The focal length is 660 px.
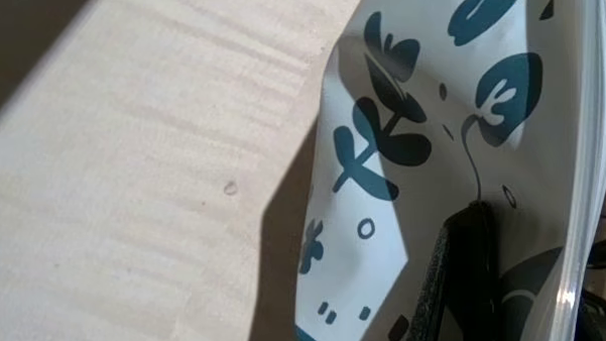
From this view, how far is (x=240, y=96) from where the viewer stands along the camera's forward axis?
0.258 metres

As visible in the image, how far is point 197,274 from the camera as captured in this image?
22.3 cm

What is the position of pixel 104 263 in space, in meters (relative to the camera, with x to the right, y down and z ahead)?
(-0.060, 0.030, 0.218)

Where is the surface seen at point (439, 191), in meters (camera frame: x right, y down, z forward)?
(0.027, 0.004, 0.126)

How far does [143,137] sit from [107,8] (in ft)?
0.173

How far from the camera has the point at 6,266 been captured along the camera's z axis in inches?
8.34

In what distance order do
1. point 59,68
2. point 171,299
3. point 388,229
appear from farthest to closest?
point 59,68, point 171,299, point 388,229

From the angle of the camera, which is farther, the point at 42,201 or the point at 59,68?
the point at 59,68

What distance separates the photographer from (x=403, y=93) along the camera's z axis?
138mm

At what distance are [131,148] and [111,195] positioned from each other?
18 mm

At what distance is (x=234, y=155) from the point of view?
0.806 feet

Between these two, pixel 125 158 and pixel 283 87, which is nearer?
pixel 125 158

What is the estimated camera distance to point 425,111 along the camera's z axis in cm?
13.1

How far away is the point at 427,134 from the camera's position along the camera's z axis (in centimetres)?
13.2

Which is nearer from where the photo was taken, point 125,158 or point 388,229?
point 388,229

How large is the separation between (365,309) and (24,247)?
4.88 inches

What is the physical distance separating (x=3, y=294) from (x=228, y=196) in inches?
2.87

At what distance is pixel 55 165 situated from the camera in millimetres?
230

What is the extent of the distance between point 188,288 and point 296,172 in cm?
5.8

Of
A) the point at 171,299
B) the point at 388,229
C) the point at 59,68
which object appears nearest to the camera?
the point at 388,229

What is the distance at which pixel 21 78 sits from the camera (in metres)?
0.241

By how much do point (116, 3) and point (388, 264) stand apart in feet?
0.563

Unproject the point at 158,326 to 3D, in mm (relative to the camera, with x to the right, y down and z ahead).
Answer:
(-43, 49, 213)
